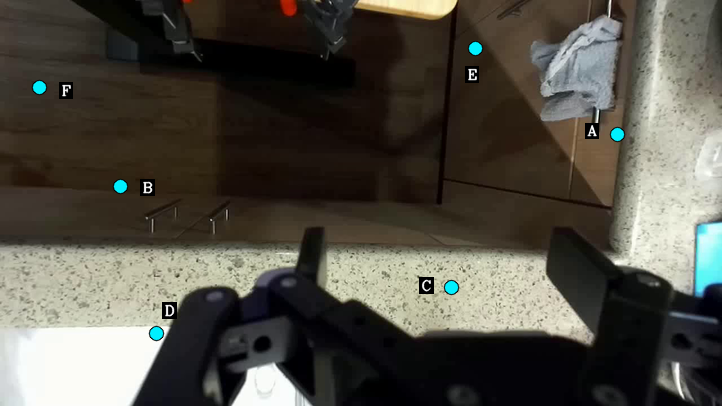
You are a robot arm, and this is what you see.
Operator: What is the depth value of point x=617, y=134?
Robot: 22.8 inches
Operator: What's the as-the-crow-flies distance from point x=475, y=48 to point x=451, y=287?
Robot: 31.0 inches
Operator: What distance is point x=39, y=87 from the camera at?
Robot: 44.8 inches
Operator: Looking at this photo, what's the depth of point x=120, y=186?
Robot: 47.2 inches
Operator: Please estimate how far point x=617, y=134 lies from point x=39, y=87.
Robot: 54.4 inches
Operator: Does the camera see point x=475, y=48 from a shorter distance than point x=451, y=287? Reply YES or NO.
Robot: NO
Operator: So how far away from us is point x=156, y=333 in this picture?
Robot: 24.0 inches
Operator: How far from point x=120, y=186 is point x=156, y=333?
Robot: 29.5 inches
